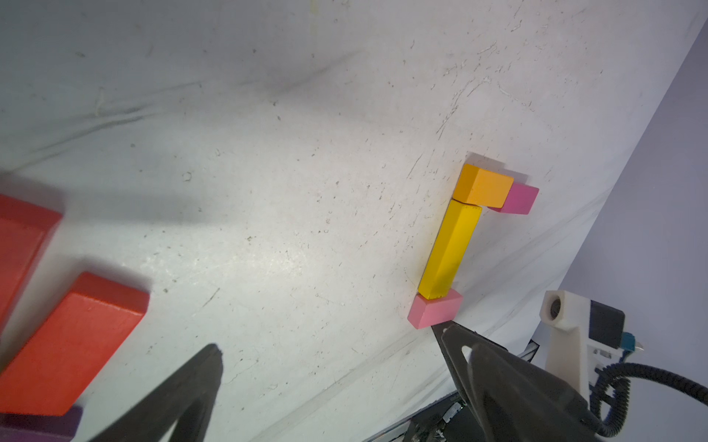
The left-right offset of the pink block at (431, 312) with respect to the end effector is 8.3 cm to the right.
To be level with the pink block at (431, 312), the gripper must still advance 11.8 cm.
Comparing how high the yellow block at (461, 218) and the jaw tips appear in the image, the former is higher.
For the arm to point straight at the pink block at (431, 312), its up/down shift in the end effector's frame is 10.2 cm down.
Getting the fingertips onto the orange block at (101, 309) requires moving 10.6 cm to the left, 0.7 cm up and 1.7 cm forward.
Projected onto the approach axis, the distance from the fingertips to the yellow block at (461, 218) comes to 12.8 cm.
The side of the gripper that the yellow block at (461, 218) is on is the right.
